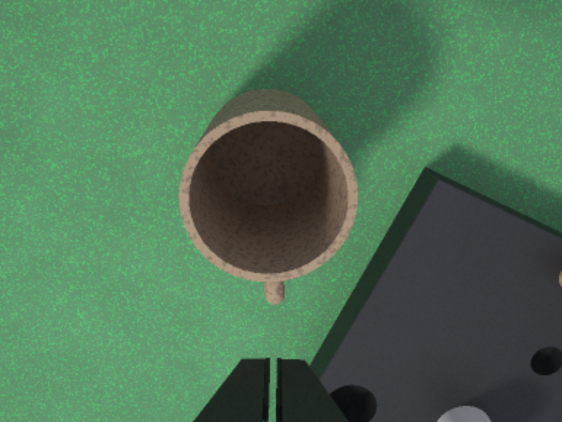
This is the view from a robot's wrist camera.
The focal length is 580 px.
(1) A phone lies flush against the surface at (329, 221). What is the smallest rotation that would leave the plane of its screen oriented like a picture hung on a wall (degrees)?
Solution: 1
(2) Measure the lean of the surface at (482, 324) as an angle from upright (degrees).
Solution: 90
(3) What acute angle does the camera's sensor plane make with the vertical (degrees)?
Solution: 72
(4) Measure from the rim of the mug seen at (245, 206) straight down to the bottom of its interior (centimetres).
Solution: 9.4
